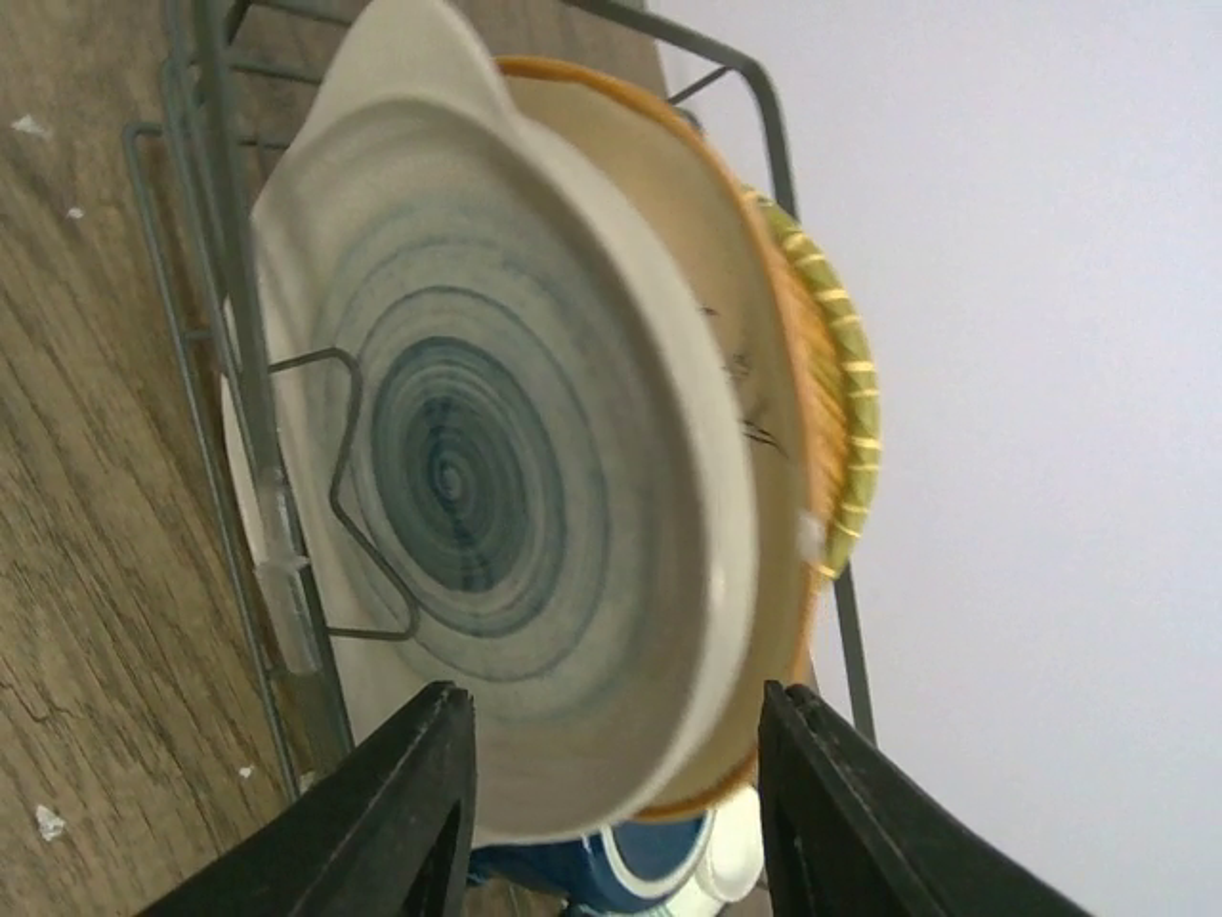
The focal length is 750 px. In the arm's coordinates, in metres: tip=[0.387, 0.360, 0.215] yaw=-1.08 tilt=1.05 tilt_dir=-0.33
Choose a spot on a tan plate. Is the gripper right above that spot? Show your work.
Tan plate: at (787, 365)
Going straight down, the gripper lands at: (97, 656)
Offset right in the picture ~ 0.052 m
Offset up in the picture ~ 0.062 m
Picture right, in the arm's axes = (cos(yaw), sin(yaw)) = (cos(-1.08), sin(-1.08)) = (0.471, -0.882)
Picture up, in the arm's axes = (-sin(yaw), cos(yaw)) = (0.882, 0.471)
Move = offset right * picture right + offset up * picture up = 0.052 * (0.471, -0.882) + 0.062 * (0.882, 0.471) = (0.079, -0.017) m
New position = tip + move = (0.387, 0.360) + (0.079, -0.017) = (0.466, 0.343) m
Distance to move = sqrt(0.079**2 + (-0.017)**2) = 0.081 m
Lined up (within 0.02 m)? 0.081 >= 0.02, so no
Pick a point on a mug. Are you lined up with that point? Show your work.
Mug: at (650, 875)
Going straight down, the gripper lands at: (97, 656)
Offset right in the picture ~ 0.130 m
Offset up in the picture ~ -0.069 m
Picture right, in the arm's axes = (cos(yaw), sin(yaw)) = (cos(-1.08), sin(-1.08)) = (0.471, -0.882)
Picture up, in the arm's axes = (-sin(yaw), cos(yaw)) = (0.882, 0.471)
Move = offset right * picture right + offset up * picture up = 0.130 * (0.471, -0.882) + (-0.069) * (0.882, 0.471) = (0.000, -0.147) m
New position = tip + move = (0.387, 0.360) + (0.000, -0.147) = (0.387, 0.213) m
Distance to move = sqrt(0.000**2 + (-0.147)**2) = 0.147 m
Lined up (within 0.02 m)? 0.147 >= 0.02, so no
